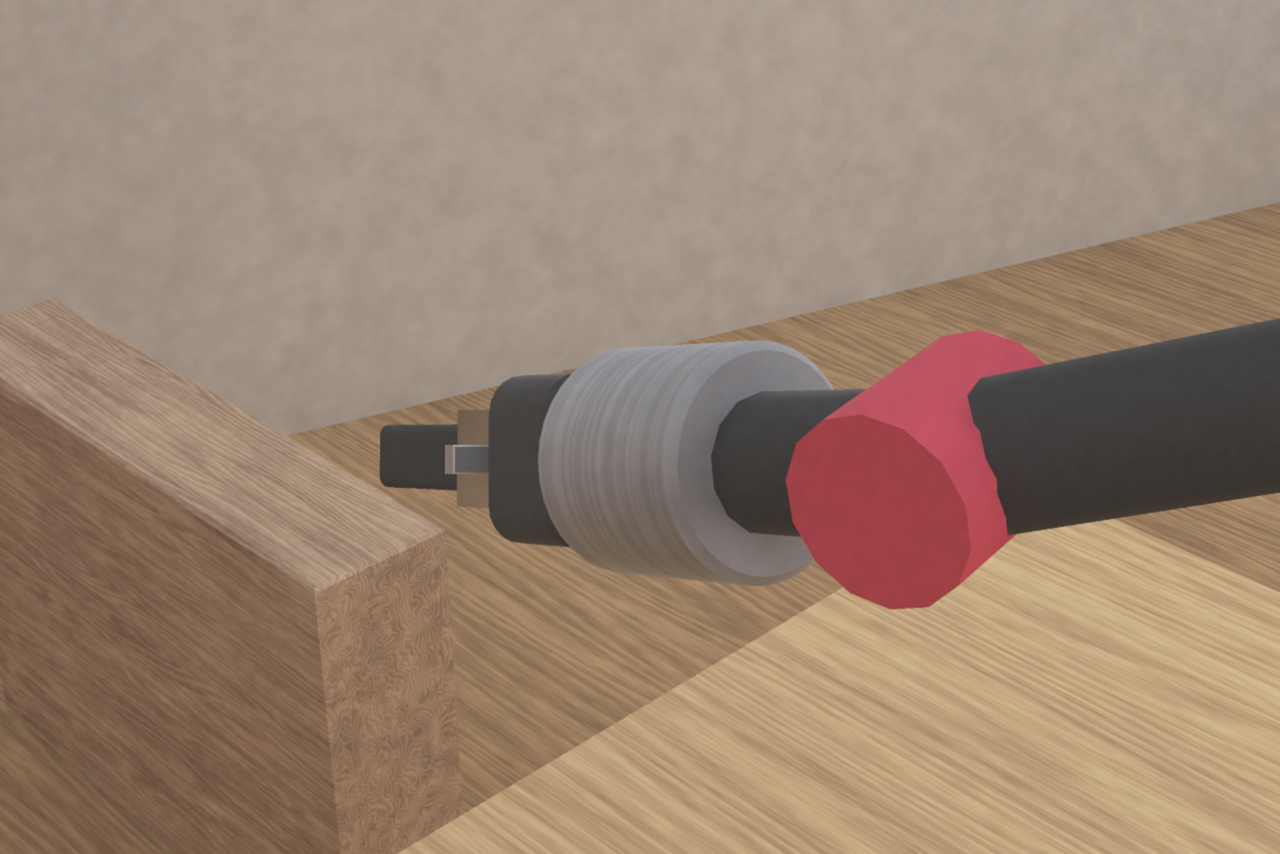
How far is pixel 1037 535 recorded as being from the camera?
4.321 ft

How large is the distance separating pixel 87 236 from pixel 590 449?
91.62 inches

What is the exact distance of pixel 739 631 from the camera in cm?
261.8

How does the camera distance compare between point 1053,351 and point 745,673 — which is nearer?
point 745,673

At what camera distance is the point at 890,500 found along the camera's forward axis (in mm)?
513

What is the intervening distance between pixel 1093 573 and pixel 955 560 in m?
0.800

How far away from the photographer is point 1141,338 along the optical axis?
334.9 centimetres

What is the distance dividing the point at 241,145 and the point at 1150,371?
2.472m

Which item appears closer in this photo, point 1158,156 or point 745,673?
point 745,673

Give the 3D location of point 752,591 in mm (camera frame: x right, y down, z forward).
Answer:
(151, 220, 2699)

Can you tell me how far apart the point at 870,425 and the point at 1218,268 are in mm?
3245

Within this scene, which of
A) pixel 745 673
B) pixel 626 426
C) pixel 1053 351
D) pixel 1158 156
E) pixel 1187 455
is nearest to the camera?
pixel 1187 455

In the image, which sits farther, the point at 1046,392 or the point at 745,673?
the point at 745,673

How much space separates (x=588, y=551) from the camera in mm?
629

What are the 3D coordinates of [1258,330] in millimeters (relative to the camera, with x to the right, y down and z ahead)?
(149, -23, 486)

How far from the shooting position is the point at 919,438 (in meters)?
0.500

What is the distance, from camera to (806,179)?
3.314m

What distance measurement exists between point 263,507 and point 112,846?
57.7cm

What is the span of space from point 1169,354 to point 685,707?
695mm

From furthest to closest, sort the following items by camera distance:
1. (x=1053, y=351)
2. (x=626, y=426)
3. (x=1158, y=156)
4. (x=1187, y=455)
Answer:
(x=1158, y=156) > (x=1053, y=351) > (x=626, y=426) > (x=1187, y=455)

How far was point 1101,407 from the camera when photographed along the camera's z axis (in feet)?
1.625

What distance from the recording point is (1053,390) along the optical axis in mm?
505

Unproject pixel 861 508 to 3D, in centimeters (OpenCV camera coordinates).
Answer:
(5.7, 2.1, 52.0)
